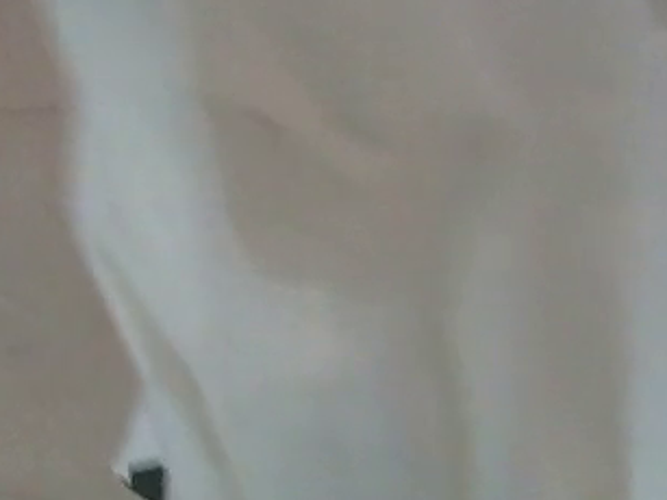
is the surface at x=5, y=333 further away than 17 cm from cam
Yes
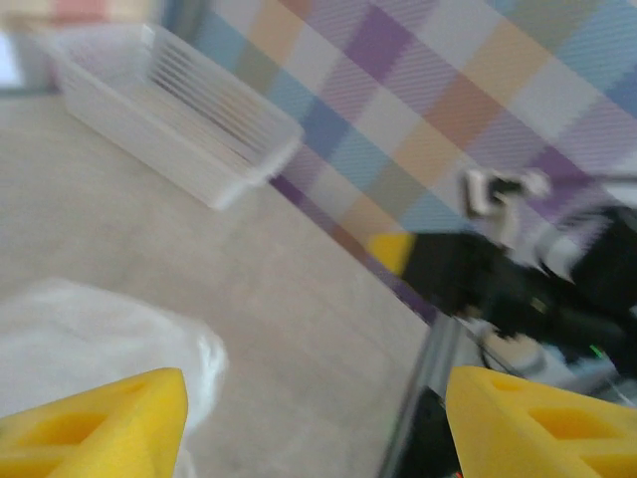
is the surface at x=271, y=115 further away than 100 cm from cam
No
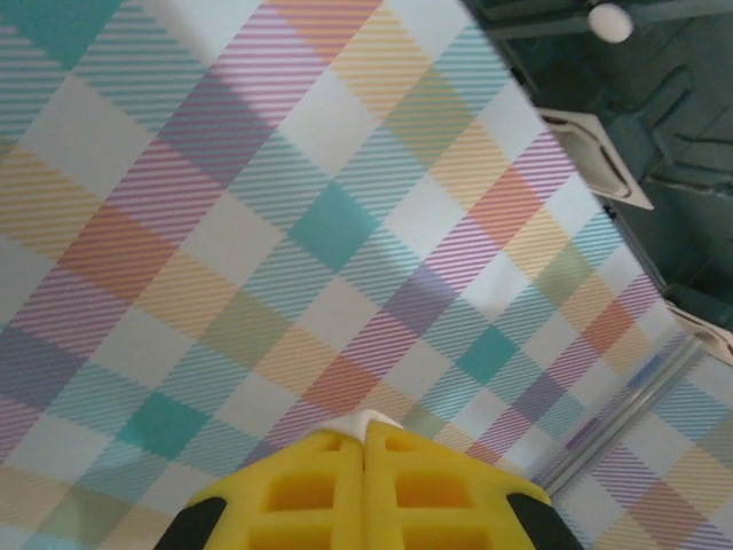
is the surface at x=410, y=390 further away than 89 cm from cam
No
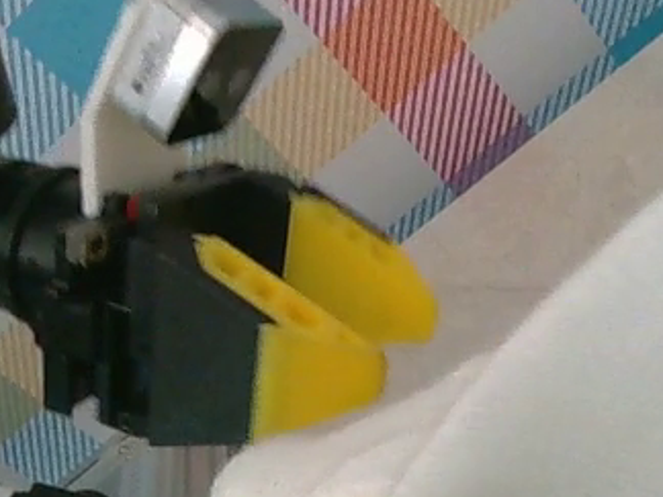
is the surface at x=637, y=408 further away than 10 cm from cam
No
